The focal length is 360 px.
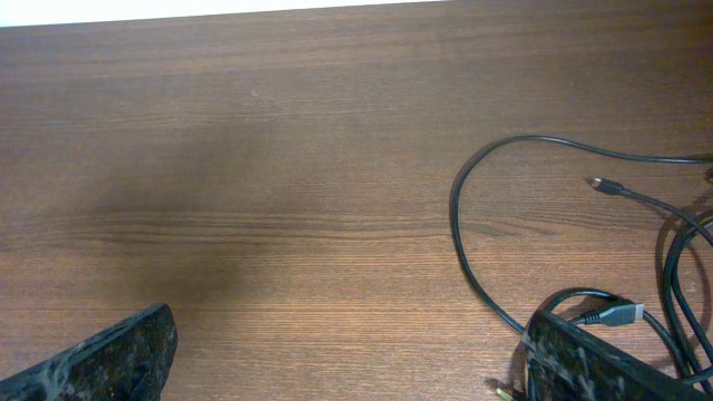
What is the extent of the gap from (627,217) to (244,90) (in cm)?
48.4

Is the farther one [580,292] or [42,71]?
[42,71]

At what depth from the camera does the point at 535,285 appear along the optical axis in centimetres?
33.6

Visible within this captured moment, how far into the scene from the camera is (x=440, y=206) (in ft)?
1.269

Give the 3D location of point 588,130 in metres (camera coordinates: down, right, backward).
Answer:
(-0.082, 0.283, -0.430)

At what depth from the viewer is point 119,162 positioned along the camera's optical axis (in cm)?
44.6

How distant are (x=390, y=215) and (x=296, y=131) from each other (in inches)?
6.53

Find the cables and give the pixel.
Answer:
(452, 212)

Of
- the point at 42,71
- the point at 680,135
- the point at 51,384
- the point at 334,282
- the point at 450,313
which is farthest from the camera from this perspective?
the point at 42,71

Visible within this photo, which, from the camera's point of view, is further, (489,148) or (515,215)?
(489,148)

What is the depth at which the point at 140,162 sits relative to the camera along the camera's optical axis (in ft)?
1.457

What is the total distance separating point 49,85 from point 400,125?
20.61 inches

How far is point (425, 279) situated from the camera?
1.135ft

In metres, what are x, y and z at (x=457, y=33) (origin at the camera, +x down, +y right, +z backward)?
(-0.249, 0.157, -0.542)

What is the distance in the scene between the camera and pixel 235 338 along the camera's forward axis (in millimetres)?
327

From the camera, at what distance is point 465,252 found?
35.7 centimetres

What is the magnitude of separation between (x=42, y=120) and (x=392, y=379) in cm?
56.3

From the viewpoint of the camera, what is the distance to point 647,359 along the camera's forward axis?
0.299 meters
